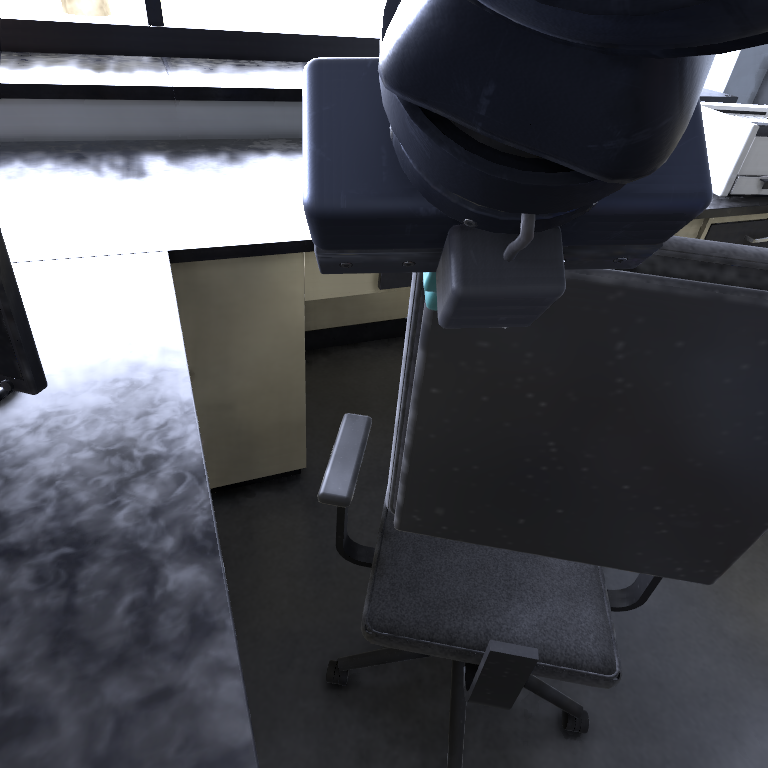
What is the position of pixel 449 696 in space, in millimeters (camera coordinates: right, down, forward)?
(159, 760, 1313)

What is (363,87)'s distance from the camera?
0.482ft

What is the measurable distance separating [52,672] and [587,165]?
1.862 ft

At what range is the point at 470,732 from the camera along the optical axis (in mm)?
1255

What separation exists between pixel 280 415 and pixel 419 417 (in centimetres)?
106.9

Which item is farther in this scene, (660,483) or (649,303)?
(660,483)

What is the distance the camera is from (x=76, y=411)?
723 mm

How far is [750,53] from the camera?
8.177ft

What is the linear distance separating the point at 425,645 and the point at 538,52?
1010 millimetres

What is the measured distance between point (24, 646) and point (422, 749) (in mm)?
1031

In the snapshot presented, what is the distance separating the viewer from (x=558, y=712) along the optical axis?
1304 mm

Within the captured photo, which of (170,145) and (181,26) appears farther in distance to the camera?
(181,26)

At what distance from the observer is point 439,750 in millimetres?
1220

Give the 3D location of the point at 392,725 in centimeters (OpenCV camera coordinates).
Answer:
(2.0, 79.3, 125.3)

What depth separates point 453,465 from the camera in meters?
0.585

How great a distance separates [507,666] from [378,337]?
1850 millimetres

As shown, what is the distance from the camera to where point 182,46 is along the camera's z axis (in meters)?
2.093

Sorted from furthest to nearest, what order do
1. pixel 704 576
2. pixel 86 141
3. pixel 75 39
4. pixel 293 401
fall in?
pixel 75 39, pixel 86 141, pixel 293 401, pixel 704 576

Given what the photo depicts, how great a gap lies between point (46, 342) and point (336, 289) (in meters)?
0.693

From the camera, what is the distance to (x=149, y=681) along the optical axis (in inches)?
18.35

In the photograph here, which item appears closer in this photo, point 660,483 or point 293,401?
point 660,483

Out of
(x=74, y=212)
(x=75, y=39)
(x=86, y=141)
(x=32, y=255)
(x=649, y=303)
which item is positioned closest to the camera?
(x=649, y=303)

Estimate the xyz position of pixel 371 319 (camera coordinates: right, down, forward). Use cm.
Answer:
(-5.7, -29.3, 245.5)
